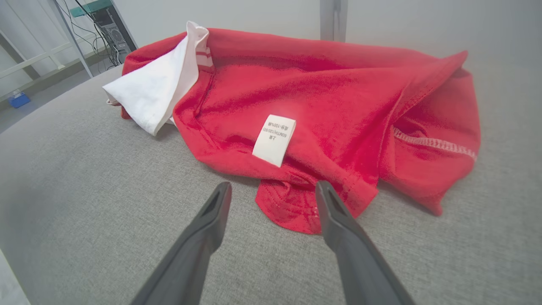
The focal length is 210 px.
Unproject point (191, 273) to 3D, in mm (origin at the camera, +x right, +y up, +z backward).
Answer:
(-24, -37, -63)

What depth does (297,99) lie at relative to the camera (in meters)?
0.18

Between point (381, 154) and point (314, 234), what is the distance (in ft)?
0.22

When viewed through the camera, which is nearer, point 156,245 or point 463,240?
point 463,240

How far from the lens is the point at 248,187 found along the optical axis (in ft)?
0.53

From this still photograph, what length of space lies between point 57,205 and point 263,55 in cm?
25.5

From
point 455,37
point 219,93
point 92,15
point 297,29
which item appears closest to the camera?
point 219,93

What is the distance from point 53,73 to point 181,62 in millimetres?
2409

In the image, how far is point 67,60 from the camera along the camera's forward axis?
1828 millimetres

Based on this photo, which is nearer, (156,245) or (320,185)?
(320,185)

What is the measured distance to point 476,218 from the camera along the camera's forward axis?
11.8 centimetres

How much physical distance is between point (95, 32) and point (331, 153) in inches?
76.64

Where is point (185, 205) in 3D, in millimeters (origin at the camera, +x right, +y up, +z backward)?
(-66, -42, -164)

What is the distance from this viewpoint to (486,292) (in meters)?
0.09

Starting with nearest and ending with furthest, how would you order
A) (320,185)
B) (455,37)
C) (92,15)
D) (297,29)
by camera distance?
(320,185), (455,37), (297,29), (92,15)

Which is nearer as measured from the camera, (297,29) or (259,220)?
(259,220)

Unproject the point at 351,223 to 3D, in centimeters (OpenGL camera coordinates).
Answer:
(2.9, -2.6, -7.4)

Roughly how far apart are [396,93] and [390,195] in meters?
0.07

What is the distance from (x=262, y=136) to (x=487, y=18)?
1.958ft

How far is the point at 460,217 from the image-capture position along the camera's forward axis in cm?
12.0

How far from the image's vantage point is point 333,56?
0.18 metres

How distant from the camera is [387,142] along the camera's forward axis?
13.8 cm

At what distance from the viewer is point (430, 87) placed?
14.5 centimetres
